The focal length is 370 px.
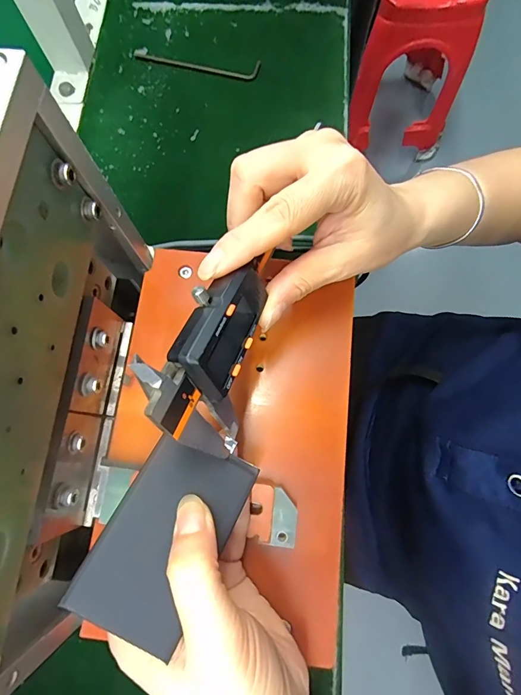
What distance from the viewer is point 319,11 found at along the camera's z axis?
44.7cm

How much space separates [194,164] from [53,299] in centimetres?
30.5

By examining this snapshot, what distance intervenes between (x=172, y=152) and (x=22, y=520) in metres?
0.382

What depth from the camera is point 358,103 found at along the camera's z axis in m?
1.092

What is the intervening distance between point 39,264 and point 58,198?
0.100 ft

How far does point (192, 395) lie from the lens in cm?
14.5

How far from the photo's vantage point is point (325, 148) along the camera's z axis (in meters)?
0.172

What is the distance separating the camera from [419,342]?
467 millimetres

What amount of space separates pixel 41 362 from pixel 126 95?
404 mm

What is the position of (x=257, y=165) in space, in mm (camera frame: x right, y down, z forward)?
(-1, -83, 169)

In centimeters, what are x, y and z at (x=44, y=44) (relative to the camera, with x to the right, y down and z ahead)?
(-23.4, -32.9, 40.5)

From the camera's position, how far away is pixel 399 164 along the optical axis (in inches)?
53.10

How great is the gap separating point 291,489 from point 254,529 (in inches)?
1.18

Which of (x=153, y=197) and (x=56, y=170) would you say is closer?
(x=56, y=170)

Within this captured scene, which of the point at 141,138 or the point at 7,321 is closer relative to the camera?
the point at 7,321

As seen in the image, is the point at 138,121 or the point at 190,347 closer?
the point at 190,347

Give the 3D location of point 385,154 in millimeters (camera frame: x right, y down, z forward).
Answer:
(447, -689, 1330)

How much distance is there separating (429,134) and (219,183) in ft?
3.440

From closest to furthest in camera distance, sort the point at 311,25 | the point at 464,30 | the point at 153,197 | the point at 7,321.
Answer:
the point at 7,321 → the point at 153,197 → the point at 311,25 → the point at 464,30

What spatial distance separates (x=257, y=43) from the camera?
1.405 feet

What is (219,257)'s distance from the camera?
0.158m

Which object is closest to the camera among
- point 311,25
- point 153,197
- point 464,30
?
point 153,197

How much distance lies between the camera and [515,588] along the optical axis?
0.628 ft
